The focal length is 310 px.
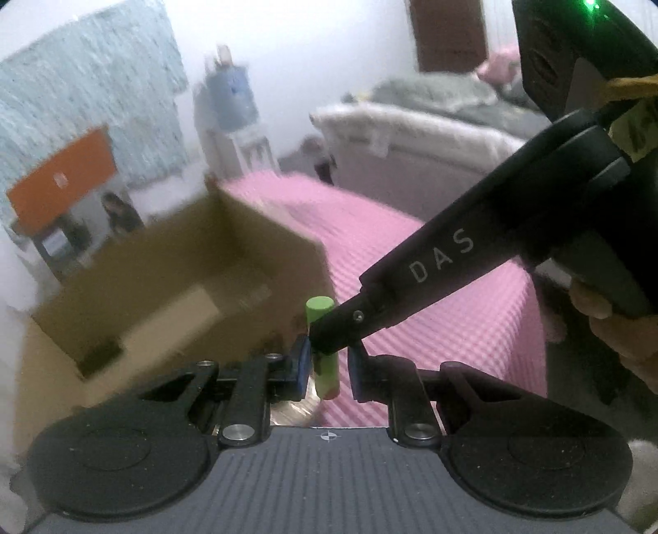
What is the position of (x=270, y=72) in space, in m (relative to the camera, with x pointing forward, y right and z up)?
(1.744, -0.413, 1.333)

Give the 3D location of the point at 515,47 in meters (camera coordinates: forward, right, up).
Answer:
(0.756, 0.668, 0.815)

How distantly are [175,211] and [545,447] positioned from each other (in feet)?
1.312

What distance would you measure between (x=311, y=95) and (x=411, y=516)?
240.2 cm

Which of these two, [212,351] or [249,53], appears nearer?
[212,351]

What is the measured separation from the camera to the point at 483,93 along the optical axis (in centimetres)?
85.6

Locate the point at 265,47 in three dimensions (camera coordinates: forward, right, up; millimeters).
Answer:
(1632, -441, 1477)

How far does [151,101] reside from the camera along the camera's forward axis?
1.349m

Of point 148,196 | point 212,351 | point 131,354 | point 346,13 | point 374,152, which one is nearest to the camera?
point 212,351

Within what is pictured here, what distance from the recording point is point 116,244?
30.9cm

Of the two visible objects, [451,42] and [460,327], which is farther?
[451,42]

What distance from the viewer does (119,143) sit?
4.331ft

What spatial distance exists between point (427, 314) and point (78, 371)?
40.6cm

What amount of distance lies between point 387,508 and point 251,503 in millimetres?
23

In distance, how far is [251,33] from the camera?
1.520m

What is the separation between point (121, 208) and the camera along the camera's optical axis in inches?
38.43

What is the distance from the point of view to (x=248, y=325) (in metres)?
0.218

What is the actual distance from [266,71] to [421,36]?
5.855ft

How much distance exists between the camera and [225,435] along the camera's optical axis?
2.29 inches

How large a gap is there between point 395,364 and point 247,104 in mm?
1860

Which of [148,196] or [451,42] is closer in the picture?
[148,196]

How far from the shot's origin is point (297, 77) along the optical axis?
1.891m

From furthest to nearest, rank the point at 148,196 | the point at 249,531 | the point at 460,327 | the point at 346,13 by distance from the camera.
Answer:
the point at 346,13 → the point at 148,196 → the point at 460,327 → the point at 249,531
